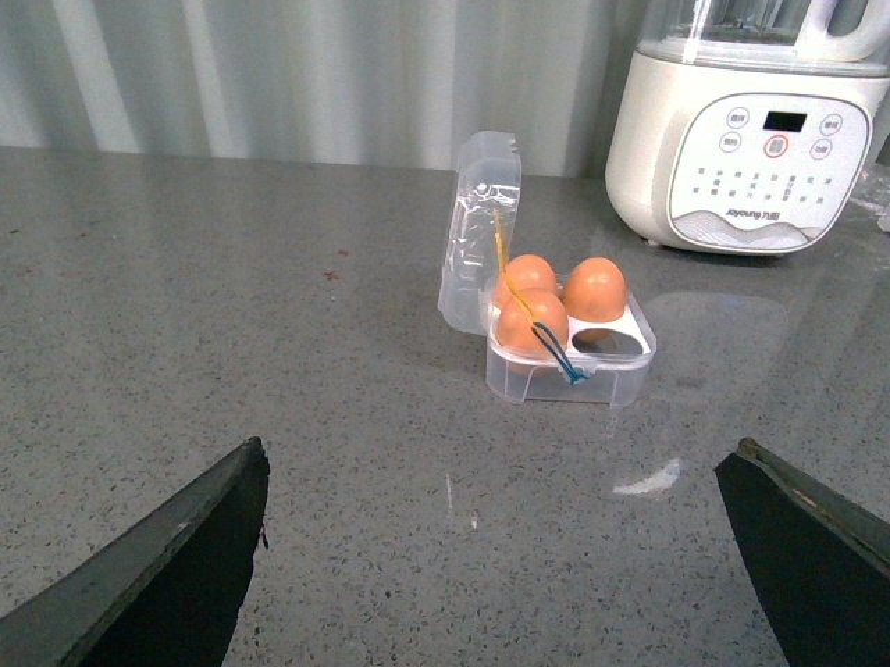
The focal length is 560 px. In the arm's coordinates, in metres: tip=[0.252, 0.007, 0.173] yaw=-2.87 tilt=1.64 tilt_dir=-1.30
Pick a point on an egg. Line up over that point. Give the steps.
Egg: pixel (594, 292)
Spot straight below the gripper: below the image
Offset right in the image ~ 0.089 m
Offset up in the image ~ 0.244 m
Image right, in the arm's axes = (cos(yaw), sin(yaw)) = (cos(-2.87), sin(-2.87)) = (-0.963, -0.268)
Image up, in the arm's axes = (-sin(yaw), cos(yaw)) = (0.268, -0.963)
Move = offset right * image right + offset up * image up = 0.089 * (-0.963, -0.268) + 0.244 * (0.268, -0.963) = (-0.020, -0.259) m
Goal = tip + move = (0.252, 0.007) + (-0.020, -0.259) = (0.232, -0.252) m
Distance to move = sqrt((-0.020)**2 + (-0.259)**2) = 0.260 m
Lined up before the move (within 0.02 m)? 0.260 >= 0.02, so no
